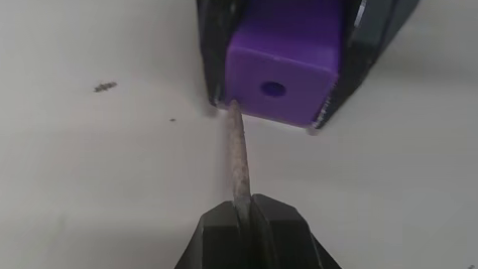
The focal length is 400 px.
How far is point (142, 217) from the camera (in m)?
0.111
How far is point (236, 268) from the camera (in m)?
0.065
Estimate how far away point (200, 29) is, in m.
0.103
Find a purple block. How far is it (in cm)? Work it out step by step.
Location: (283, 52)
Endpoints: (232, 37), (337, 63)
Size in the image = sqrt((337 - 232)^2 + (63 - 37)^2) = 108 px
Real size: about 2.7 cm
Depth = focal length * real size / size in the image = 400 * 2.7 / 108 = 10.0 cm
